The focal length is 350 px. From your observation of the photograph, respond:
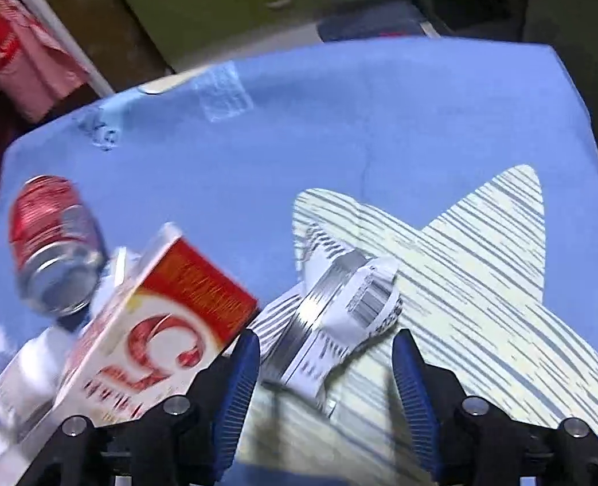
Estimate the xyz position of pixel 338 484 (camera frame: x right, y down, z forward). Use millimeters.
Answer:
(16, 112, 136)

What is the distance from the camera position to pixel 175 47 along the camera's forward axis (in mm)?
1485

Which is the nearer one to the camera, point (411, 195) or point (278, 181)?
point (411, 195)

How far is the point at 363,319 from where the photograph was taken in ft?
0.470

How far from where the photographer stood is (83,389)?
5.13 inches

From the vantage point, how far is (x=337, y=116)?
0.218 m

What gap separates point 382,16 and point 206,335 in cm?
173.2

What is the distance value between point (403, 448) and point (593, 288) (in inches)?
4.94

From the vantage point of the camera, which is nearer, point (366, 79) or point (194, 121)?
point (366, 79)

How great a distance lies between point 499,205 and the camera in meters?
0.166

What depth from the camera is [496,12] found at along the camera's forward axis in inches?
31.42

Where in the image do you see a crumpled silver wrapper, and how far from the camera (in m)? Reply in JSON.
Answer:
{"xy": [339, 318], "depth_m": 0.142}

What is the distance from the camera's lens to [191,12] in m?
1.332

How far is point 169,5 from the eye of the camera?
1.269 m

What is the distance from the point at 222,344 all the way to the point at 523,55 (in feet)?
0.870

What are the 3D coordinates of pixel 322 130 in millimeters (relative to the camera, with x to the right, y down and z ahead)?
(14, -72, 218)

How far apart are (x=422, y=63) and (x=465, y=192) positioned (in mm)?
99

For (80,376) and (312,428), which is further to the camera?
(312,428)
